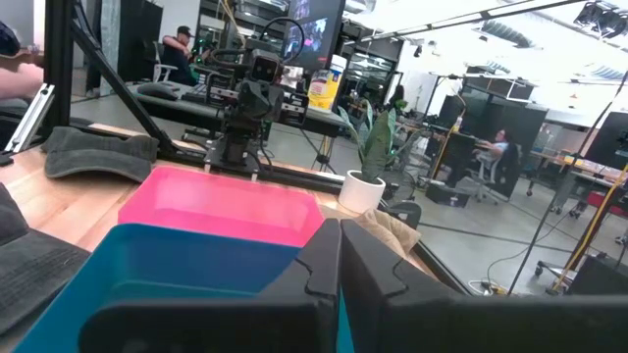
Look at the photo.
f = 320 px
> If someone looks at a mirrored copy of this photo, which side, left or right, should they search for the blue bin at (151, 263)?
right
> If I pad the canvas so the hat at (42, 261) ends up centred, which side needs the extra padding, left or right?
left
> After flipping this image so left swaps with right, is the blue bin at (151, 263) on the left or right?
right
